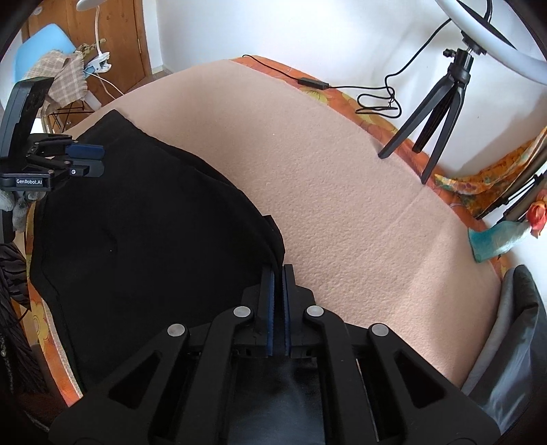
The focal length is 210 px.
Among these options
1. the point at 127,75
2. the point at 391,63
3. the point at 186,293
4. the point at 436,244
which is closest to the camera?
the point at 186,293

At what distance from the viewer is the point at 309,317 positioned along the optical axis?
0.074 m

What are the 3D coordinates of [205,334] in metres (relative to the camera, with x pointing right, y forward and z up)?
(-0.026, 0.068, -0.045)

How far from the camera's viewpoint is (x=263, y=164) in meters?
0.239

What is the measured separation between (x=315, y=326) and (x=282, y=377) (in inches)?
3.02

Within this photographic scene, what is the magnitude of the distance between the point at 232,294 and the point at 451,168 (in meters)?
0.400

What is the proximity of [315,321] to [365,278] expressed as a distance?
0.131 m

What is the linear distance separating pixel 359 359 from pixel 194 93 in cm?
42.9

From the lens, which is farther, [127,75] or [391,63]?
[127,75]

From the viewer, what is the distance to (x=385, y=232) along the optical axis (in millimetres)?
208

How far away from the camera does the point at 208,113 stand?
0.950ft

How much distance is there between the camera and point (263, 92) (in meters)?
0.334

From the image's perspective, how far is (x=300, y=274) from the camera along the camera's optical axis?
17.9 cm

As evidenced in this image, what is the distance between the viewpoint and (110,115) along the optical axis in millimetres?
263

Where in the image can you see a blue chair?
(41, 51)

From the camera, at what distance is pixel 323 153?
25.9 centimetres

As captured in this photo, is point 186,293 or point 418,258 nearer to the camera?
point 186,293

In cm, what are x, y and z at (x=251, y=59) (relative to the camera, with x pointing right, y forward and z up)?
(-6.1, 45.0, 42.3)
